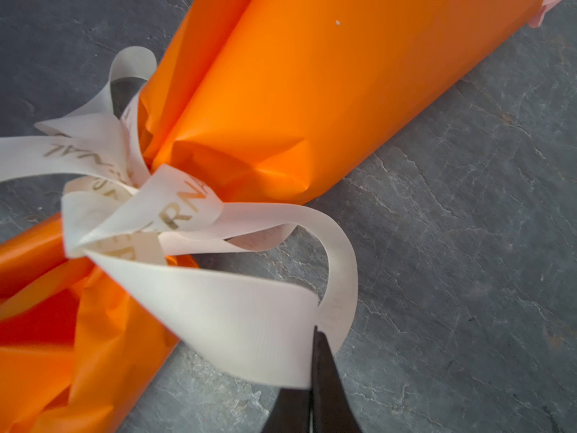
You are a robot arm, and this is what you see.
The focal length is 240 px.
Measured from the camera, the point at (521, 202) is 19.6 cm away.
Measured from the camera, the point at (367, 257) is 18.9 cm away.
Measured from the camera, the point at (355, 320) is 18.6 cm away.
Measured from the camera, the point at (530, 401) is 18.5 cm away.
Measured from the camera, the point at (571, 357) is 18.8 cm away.
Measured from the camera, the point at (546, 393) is 18.6 cm away.
